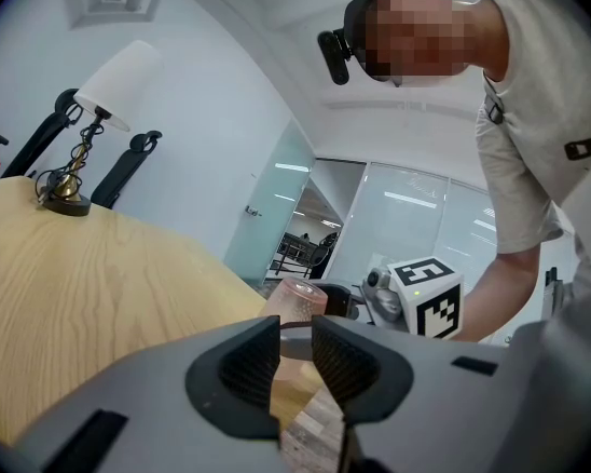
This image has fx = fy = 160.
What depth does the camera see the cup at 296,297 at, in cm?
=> 14 cm.
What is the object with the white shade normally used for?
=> Lighting up a room or desk
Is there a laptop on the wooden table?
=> No, there is no laptop on the table.
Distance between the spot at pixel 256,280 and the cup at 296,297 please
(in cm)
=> 241 cm.
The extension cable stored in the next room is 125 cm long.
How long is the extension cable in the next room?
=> 125 cm
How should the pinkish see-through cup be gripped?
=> Gently, by its sides, without squeezing hard
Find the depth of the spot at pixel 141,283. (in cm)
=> 17 cm.
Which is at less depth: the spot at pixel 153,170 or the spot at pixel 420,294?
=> The spot at pixel 420,294.
